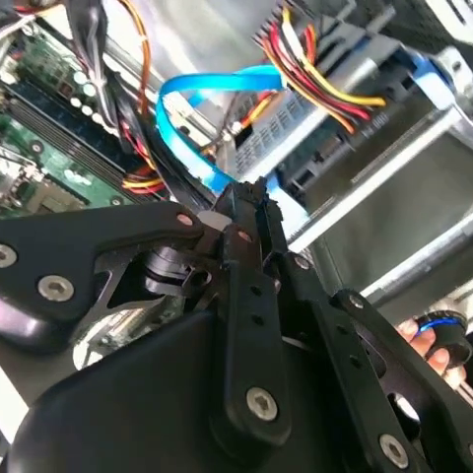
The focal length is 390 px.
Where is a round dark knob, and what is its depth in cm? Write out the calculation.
Location: (447, 324)
Edge pixels: (439, 311), (452, 367)
Size in pixels = sqrt((452 - 439)^2 + (367 - 311)^2) = 57 px
True size ≈ 5.8 cm
Distance from the camera = focal length * true size / size in pixels = 390 * 5.8 / 57 = 39.7 cm
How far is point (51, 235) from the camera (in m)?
0.081
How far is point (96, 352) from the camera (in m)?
0.422
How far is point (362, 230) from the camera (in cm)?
26.1
